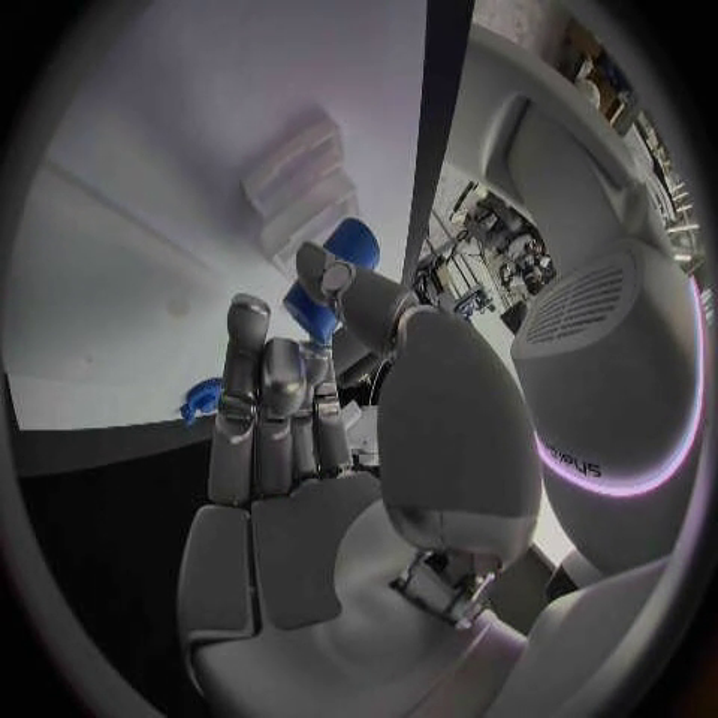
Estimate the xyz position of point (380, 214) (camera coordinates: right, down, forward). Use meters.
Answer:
(0.024, -0.104, 0.163)

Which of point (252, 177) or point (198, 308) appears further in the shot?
point (198, 308)

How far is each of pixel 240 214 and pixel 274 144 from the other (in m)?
0.038

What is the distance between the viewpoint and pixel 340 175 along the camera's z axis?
105 millimetres

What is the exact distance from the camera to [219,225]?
0.089 m

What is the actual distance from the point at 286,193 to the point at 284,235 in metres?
0.033

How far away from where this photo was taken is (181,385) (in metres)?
0.176

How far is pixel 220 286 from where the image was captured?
12.3 cm

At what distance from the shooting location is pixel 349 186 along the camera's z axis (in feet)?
0.363

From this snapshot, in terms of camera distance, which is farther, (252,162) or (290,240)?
(290,240)

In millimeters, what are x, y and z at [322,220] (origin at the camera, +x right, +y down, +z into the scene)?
(-23, -79, 130)

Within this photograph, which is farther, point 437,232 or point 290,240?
point 437,232

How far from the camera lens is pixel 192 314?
0.401 feet

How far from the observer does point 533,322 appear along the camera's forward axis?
21.6cm

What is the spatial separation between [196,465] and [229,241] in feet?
1.716

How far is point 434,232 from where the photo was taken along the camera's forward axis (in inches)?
71.34

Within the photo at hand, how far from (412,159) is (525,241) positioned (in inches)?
106.36

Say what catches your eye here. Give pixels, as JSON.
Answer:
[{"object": "peg", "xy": [340, 255]}]
